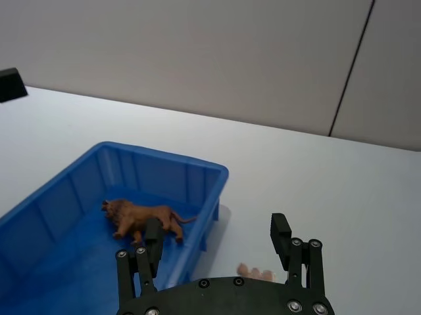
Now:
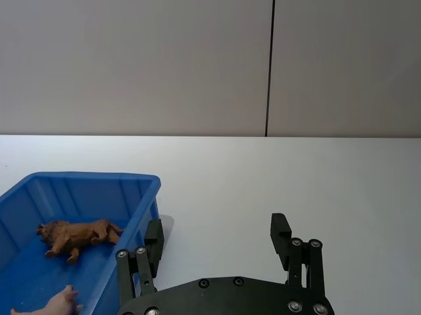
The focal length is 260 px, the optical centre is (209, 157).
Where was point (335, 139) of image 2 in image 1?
[409, 152]
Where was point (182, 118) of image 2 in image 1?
[244, 103]
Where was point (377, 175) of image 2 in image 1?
out of view
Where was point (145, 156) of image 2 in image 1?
[202, 137]
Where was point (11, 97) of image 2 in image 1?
[79, 57]
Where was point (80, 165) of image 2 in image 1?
[138, 135]
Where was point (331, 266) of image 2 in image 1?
[399, 298]
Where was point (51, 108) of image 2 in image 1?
[115, 73]
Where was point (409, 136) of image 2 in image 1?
out of view
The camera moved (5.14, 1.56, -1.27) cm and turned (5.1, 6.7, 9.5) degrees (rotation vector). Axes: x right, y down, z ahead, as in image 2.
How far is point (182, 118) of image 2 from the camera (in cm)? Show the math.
Same point in image 1: (244, 103)
Lens distortion: small
With the camera's turn undone = (244, 103) rotated by (-5.1, -6.7, -9.5) degrees = (206, 125)
Shift in x = 206 - 182 = 24 px
Pixels from centre = 206 - 209 = -3 px
Depth = (focal length * move right - pixels from centre * move ahead) / shift = (260 * 5.14 - (-3) * (-1.27)) / 24 = (1336.4 - 3.81) / 24 = 1332.59 / 24 = 55.5 cm
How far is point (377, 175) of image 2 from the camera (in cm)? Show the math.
Same point in image 1: out of view, so can't triangulate
Depth ≈ 41.6 cm
